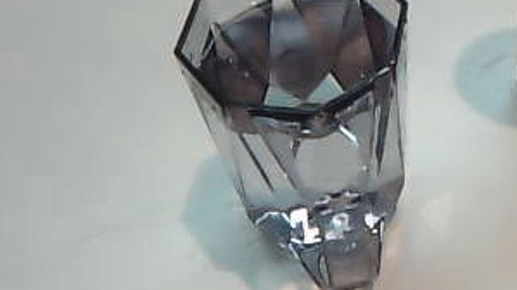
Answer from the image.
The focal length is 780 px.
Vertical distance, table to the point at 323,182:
6.7 cm.
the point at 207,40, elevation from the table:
9.4 cm.
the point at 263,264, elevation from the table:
0.0 cm.
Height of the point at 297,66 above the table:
5.9 cm.
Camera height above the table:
28.3 cm.
